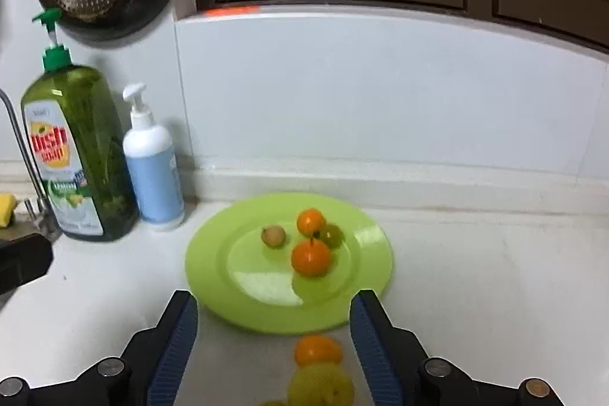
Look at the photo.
- For my lab report, what is the width of the round lime-green plate at (210, 267)?
- About 8.6 in
- From where this photo was taken, how far away is the round lime-green plate at (210, 267)?
- About 14.7 in
- Please give distance of the round lime-green plate at (210, 267) from the white worktop at (502, 296).
- About 12.6 in
- Camera distance of the white worktop at (502, 296)?
- About 12.7 in
